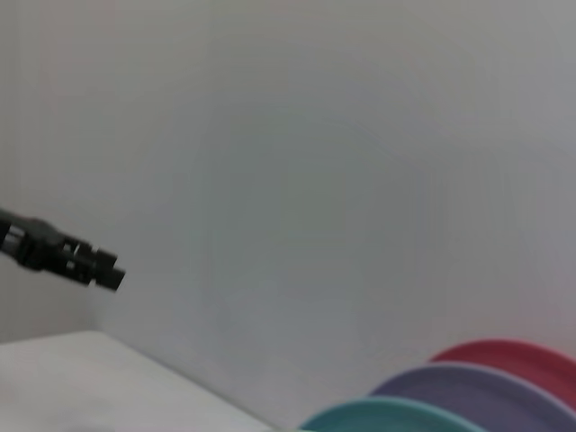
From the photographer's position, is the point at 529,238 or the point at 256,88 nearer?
the point at 529,238

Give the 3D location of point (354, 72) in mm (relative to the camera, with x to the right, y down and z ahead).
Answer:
(62, -150, 565)

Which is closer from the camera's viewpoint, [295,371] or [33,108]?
[295,371]

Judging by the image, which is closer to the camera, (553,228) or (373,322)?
(553,228)

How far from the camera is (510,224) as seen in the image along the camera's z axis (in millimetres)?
470

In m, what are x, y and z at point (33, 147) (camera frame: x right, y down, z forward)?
(-0.506, -0.137, 1.070)

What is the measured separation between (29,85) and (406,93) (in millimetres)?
822

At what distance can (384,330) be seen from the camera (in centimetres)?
56.4

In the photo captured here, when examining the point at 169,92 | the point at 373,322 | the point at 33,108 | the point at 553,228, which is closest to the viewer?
the point at 553,228

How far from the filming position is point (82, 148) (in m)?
0.96

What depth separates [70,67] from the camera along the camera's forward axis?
0.96 metres

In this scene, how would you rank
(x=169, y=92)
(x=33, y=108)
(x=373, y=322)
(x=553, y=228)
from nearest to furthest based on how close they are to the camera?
1. (x=553, y=228)
2. (x=373, y=322)
3. (x=169, y=92)
4. (x=33, y=108)

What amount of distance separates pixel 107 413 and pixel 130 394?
58mm

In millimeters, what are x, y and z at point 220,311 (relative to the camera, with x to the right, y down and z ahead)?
(-102, 131, 752)

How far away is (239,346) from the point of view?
0.73 metres

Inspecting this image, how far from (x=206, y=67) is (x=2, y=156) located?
0.58 m

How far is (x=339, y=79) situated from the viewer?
1.897ft

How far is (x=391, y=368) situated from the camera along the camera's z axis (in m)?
0.56

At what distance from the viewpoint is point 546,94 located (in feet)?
1.45

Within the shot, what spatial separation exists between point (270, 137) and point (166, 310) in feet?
1.15

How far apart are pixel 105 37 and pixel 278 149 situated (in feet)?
1.36

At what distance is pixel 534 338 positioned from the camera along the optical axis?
46.5 cm

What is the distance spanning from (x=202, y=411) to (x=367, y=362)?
0.25 m
